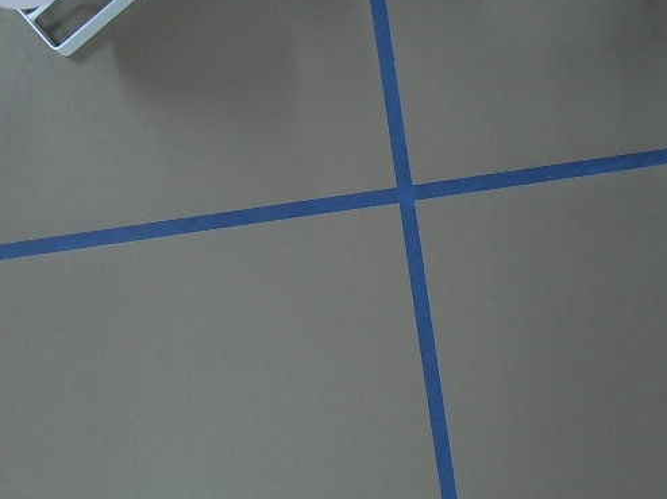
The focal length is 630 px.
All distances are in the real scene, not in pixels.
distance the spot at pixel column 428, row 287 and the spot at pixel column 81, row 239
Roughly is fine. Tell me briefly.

About 23 cm apart.

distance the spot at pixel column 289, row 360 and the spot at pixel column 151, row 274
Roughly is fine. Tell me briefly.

About 10 cm apart.

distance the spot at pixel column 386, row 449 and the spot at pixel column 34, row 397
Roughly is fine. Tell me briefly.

About 23 cm apart.

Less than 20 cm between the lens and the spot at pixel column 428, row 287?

no

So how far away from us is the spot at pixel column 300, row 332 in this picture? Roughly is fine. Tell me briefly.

Roughly 40 cm.

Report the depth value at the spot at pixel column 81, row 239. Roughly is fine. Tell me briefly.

Approximately 41 cm.

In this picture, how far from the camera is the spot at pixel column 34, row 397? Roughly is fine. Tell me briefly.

41 cm or so.

